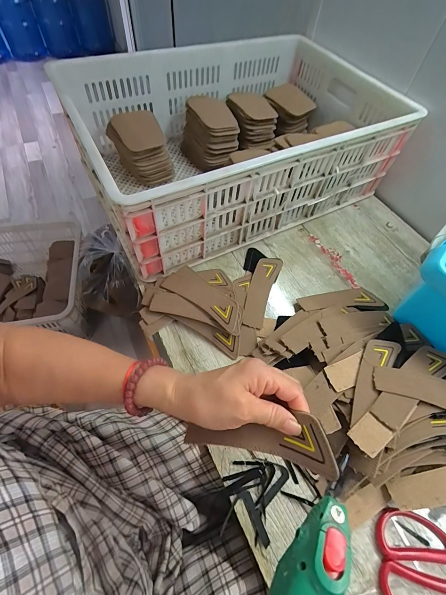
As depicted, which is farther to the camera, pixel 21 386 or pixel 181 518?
pixel 181 518

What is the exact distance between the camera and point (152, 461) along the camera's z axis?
0.376 m

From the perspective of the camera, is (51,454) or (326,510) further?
(51,454)

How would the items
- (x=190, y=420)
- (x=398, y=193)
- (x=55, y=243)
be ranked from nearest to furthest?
(x=190, y=420), (x=398, y=193), (x=55, y=243)

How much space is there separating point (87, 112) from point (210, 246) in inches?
17.42

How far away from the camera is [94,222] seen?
1.483 meters

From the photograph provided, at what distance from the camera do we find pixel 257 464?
14.27 inches

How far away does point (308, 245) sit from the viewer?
0.594 m

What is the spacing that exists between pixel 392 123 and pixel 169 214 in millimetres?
443

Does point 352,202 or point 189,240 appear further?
point 352,202

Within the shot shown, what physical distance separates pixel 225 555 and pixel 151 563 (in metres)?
0.095

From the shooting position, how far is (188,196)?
393mm

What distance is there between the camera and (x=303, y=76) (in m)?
0.779

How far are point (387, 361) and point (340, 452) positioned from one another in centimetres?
14.1

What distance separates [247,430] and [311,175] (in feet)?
1.504

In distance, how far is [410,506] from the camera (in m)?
0.328

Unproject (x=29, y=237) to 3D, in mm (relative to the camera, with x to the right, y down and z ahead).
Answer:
(-805, -250, 1158)

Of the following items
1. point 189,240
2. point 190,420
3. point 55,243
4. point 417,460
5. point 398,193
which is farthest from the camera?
point 55,243

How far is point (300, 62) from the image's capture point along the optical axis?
762mm

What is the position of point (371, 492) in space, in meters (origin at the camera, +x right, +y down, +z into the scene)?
(0.188, 0.247, 0.352)

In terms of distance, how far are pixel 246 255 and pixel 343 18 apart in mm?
677

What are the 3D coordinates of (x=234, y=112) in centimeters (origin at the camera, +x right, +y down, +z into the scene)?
(3.0, -48.3, 72.6)

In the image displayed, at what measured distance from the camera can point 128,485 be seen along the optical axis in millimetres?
353
